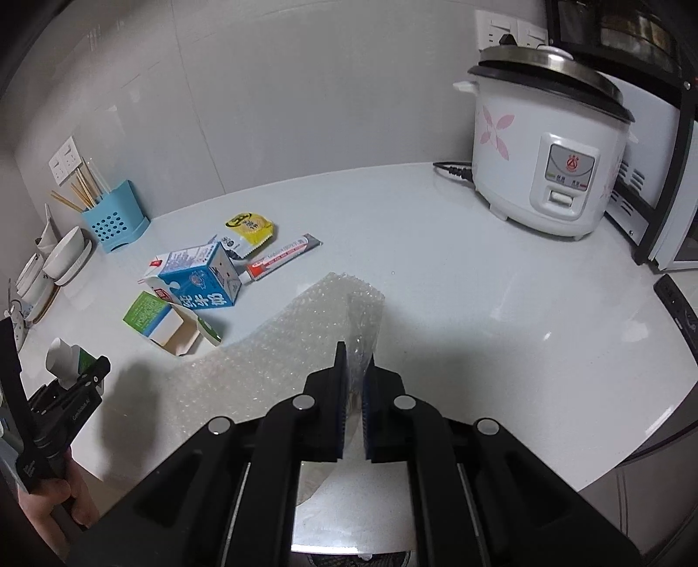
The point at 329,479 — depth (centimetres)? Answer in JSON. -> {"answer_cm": 15.6}
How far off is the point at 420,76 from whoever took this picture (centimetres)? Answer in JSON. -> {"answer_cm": 35.0}
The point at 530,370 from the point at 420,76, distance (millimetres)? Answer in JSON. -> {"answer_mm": 461}
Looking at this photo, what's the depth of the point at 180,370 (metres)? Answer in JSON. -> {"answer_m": 0.229}
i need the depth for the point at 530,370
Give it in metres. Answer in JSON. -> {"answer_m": 0.190}
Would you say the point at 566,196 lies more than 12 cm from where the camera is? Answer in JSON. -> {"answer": true}
